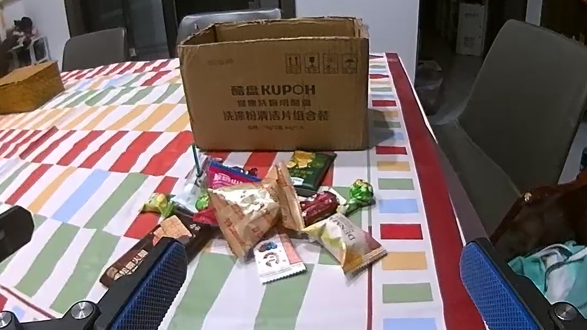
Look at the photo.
Judging by the image, how wide do you think the tan biscuit packet @ (347, 242) is?
[A] 0.7 centimeters
[B] 3.3 centimeters
[C] 0.3 centimeters
[D] 1.5 centimeters
Answer: B
How far does the cardboard box @ (284, 83) lie from the point of view of this shot?
[A] 38.5 centimeters
[B] 20.1 centimeters
Answer: A
Measure the tan biscuit packet @ (347, 242) for me, longest side.
[A] 9.6 centimeters
[B] 5.5 centimeters
Answer: B
If I drew a straight line from the woven basket @ (43, 86) to the tan biscuit packet @ (347, 242), how long would it be?
[A] 38.3 centimeters
[B] 90.8 centimeters
[C] 58.9 centimeters
Answer: B
Estimate the camera's range to the tan biscuit packet @ (347, 242).
[A] 57.6 centimeters
[B] 12.3 centimeters
[C] 26.6 centimeters
Answer: C
